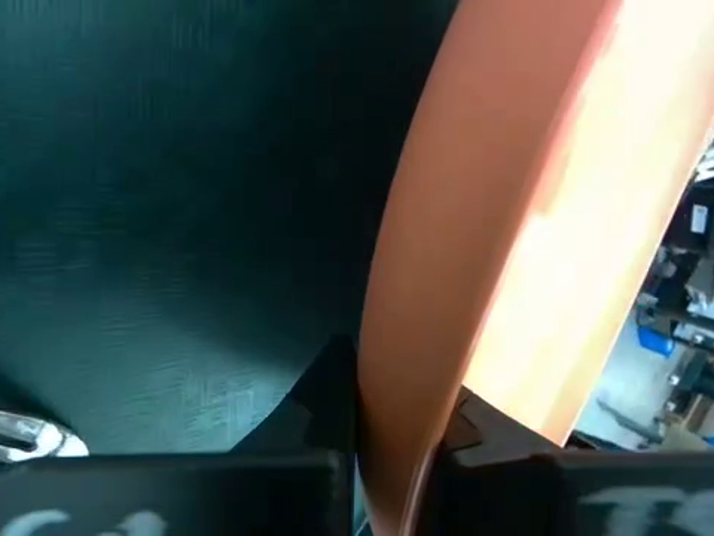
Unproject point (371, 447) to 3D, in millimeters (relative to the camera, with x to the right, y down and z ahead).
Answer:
(2, 29, 78)

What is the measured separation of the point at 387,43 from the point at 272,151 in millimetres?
54

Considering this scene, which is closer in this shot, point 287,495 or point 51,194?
point 287,495

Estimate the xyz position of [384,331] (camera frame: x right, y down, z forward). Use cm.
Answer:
(0.4, 1.0, 7.3)

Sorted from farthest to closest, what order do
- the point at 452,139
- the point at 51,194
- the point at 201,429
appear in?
the point at 201,429 > the point at 51,194 > the point at 452,139

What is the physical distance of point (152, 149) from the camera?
11.3 cm

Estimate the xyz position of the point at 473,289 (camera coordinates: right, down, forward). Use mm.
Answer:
(14, 3, 61)

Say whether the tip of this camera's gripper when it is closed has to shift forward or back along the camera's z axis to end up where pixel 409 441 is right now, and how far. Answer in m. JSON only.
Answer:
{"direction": "back", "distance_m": 0.041}

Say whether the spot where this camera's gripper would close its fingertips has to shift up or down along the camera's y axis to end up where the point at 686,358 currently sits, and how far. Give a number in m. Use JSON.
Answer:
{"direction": "down", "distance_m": 0.810}

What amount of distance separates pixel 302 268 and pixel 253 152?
0.138 ft

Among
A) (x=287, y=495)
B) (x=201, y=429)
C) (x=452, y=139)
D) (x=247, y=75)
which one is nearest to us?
(x=287, y=495)

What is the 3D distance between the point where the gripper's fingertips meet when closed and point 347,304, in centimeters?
6.7

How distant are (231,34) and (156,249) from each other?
5.7cm

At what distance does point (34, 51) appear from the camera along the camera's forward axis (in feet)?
0.300

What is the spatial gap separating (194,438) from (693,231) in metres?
0.703

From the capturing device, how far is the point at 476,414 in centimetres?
6.9

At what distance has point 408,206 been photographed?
71mm

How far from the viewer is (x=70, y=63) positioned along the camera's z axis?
9.6cm

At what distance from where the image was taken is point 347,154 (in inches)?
6.17

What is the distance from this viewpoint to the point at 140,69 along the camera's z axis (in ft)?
0.348

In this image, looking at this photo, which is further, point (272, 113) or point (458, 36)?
point (272, 113)

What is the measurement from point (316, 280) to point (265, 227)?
2.9cm

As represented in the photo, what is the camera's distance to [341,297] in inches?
6.83

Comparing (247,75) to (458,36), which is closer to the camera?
(458,36)

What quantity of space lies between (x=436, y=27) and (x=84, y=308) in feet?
0.472

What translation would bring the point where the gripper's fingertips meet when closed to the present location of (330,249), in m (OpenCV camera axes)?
(-0.011, -0.027, 0.053)

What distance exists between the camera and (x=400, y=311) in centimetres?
7.0
